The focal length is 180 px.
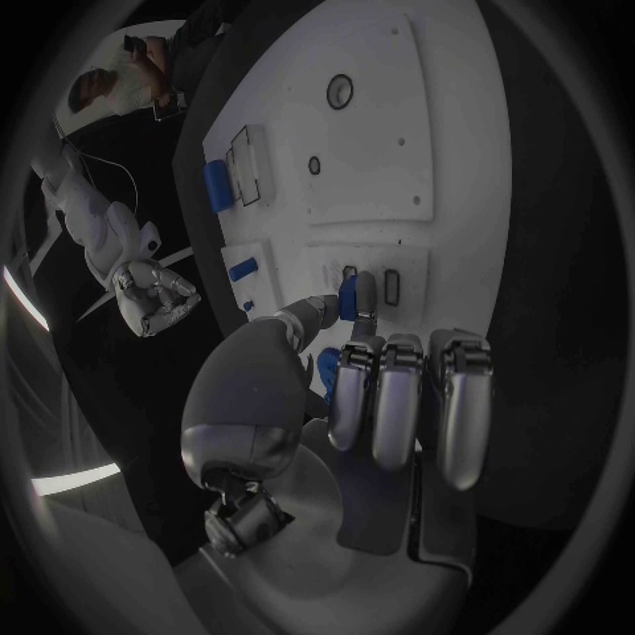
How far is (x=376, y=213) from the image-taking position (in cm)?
11.3

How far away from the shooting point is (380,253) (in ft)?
0.409

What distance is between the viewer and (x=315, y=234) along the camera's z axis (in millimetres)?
166

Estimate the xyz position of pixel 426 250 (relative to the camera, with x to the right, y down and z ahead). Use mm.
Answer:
(71, -36, 103)

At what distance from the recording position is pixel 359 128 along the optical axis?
0.092 metres

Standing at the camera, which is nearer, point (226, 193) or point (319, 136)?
point (319, 136)

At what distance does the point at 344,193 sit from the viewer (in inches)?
4.78

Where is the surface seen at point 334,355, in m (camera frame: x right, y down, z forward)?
(0.016, 0.035, 0.212)

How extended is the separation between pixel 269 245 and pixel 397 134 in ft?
0.581

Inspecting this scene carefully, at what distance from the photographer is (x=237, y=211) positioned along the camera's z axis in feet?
0.775

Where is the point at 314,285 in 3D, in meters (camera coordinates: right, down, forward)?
(-0.006, -0.028, 0.186)

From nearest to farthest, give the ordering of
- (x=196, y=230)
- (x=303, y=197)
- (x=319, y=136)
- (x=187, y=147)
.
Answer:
(x=319, y=136) → (x=303, y=197) → (x=187, y=147) → (x=196, y=230)

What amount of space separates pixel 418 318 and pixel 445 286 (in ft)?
0.091

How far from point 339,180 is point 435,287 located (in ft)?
0.315

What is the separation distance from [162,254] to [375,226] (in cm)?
147.6

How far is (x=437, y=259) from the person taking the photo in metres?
0.106

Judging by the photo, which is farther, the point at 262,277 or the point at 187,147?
the point at 187,147

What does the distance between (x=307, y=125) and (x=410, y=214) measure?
10.0cm

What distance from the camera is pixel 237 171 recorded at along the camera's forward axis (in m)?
0.177

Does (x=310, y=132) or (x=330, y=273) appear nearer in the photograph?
(x=310, y=132)

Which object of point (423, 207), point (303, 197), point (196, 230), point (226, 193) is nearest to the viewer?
point (423, 207)

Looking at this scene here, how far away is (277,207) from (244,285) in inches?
5.63

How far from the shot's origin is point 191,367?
1.336 metres
